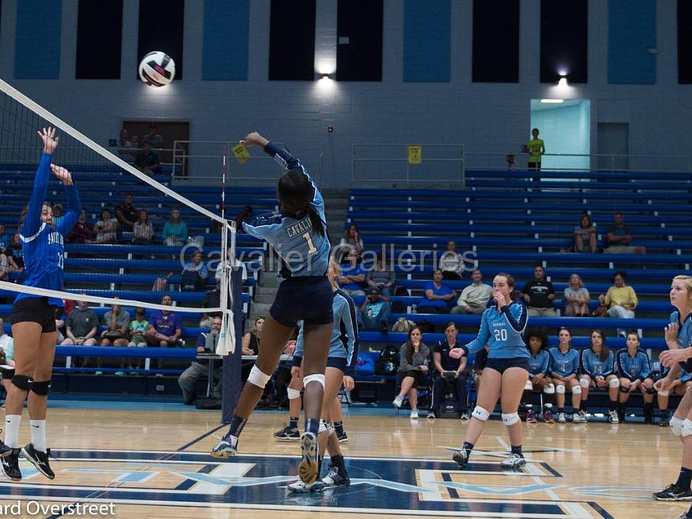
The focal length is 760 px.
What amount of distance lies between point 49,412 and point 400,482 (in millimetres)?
6952

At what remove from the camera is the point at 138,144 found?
66.8 feet

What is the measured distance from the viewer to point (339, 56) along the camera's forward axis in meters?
20.7

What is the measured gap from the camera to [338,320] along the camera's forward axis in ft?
21.8

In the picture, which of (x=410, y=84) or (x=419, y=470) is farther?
(x=410, y=84)

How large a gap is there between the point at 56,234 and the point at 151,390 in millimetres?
8310

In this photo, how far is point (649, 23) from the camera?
2075 centimetres

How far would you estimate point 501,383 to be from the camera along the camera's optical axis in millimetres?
7406

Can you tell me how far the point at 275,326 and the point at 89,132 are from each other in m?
17.8

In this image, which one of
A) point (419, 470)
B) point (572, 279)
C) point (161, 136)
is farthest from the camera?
point (161, 136)

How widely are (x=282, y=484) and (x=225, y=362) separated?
3.78m

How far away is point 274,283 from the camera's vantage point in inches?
620

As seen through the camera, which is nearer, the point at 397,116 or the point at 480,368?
the point at 480,368

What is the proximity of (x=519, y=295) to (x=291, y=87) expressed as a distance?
10306mm

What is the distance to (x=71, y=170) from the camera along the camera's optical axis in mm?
18592

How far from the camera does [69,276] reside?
11621mm

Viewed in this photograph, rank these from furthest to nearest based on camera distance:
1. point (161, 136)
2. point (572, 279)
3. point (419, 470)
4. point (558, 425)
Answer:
point (161, 136)
point (572, 279)
point (558, 425)
point (419, 470)

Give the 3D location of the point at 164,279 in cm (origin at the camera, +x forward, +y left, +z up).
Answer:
(1377, 331, -37)

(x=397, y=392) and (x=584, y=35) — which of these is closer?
(x=397, y=392)

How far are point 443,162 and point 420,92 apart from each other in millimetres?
2032

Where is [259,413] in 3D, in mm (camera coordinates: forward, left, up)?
(11895, 1354, -2425)

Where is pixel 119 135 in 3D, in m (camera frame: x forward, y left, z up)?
(20.70, 6.24, 3.40)

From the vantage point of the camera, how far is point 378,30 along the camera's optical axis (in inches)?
817
